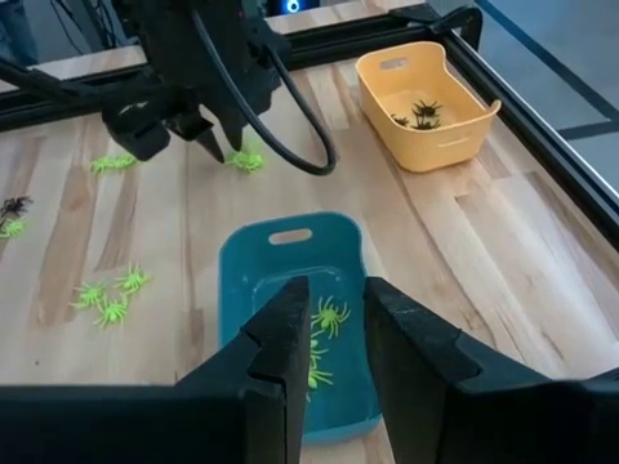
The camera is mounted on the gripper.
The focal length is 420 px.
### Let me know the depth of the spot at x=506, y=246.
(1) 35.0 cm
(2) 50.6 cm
(1)

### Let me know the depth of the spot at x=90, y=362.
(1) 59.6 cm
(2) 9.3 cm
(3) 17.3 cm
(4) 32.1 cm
(4)

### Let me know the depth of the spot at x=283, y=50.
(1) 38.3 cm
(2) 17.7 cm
(1)

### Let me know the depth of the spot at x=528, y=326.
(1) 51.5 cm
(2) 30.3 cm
(2)

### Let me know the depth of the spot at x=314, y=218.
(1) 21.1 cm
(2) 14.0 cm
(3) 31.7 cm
(3)

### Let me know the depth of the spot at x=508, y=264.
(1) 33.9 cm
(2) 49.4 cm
(1)

